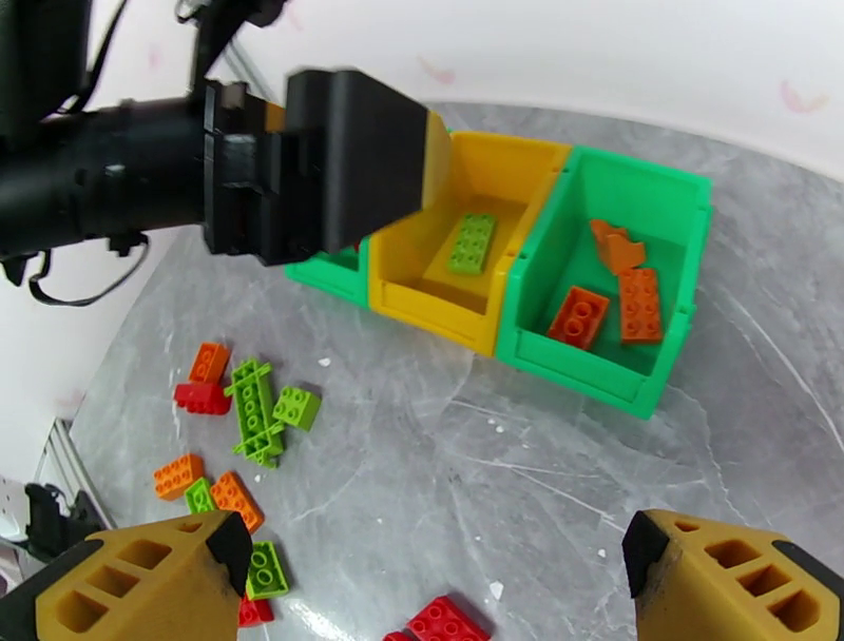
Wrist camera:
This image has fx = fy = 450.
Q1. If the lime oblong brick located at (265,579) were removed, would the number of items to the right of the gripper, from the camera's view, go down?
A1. No

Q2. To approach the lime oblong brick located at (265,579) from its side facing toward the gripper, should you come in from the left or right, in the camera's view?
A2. Right

